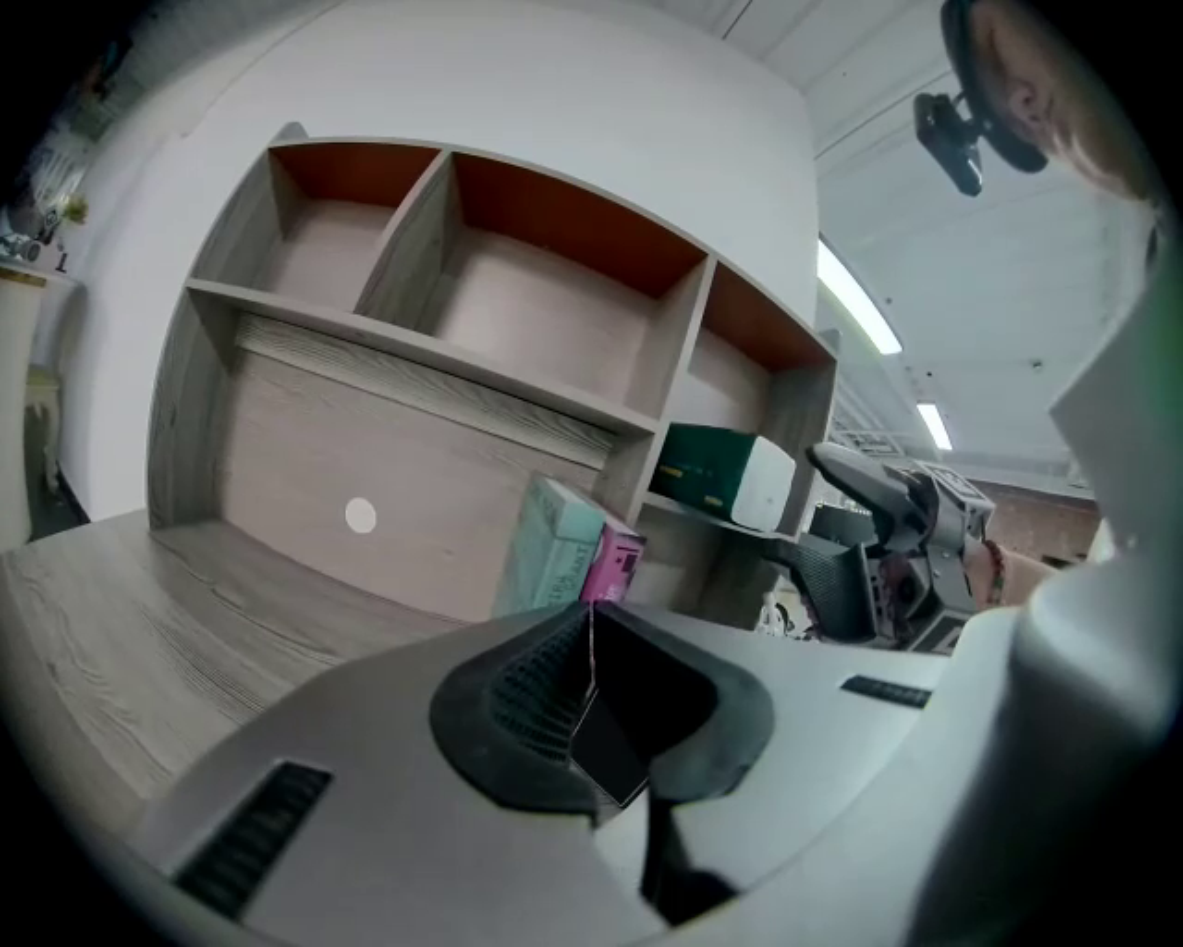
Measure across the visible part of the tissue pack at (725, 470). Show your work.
Real span ≈ 7.3 cm
Endpoints: (711, 515), (739, 430)
Apparent span = √((739 − 711)² + (515 − 430)²) = 89 px
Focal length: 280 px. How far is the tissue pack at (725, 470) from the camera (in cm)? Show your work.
Distance from the camera = focal length × real span / apparent span = 280 × 7.3 / 89 = 23.0 cm
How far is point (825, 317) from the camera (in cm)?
183.0
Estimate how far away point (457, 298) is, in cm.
30.9
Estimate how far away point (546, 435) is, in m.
0.350
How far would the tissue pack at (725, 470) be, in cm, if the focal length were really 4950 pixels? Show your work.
Distance from the camera = focal length × real span / apparent span = 4950 × 7.3 / 89 = 406.0 cm
